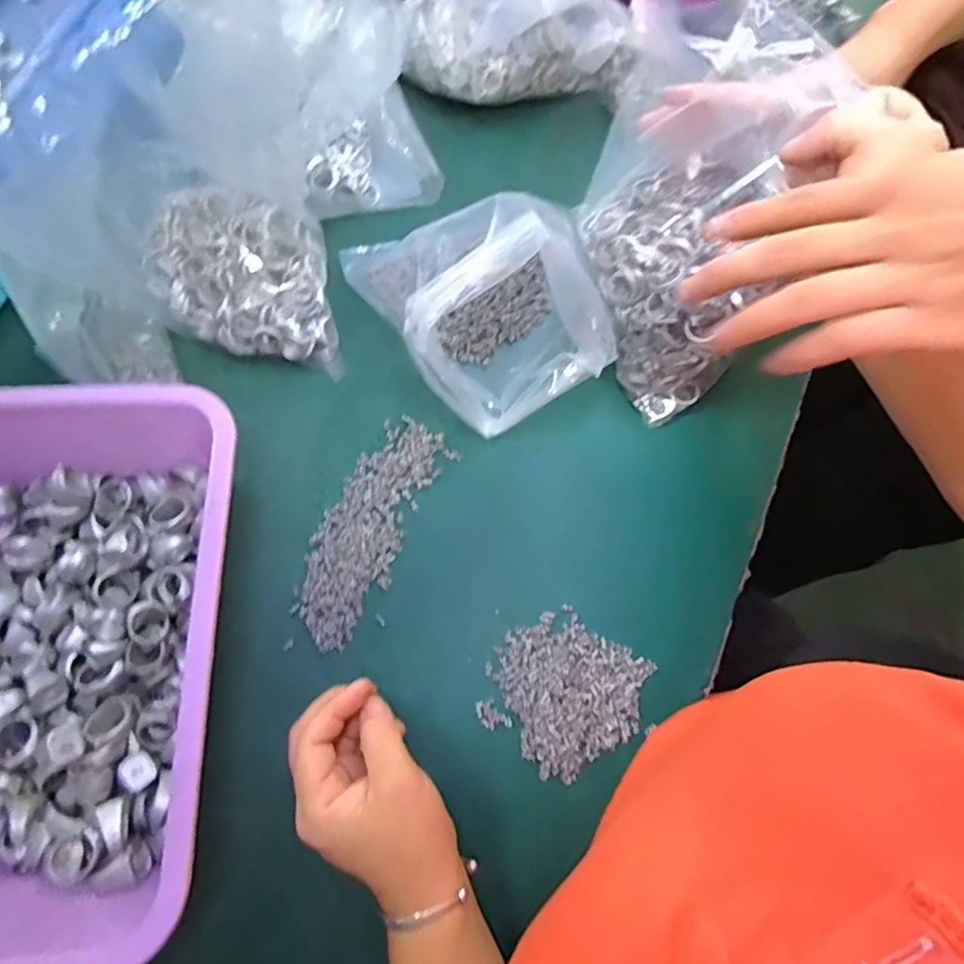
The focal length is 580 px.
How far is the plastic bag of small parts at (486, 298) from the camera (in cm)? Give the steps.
Opposite edges: (359, 295), (571, 214)
Physical span ≈ 15.4 cm
Span in the image = sqrt((571 - 359)^2 + (295 - 214)^2) = 227 px
Depth = focal length * physical span / span in the image = 580 * 15.4 / 227 = 39.3 cm
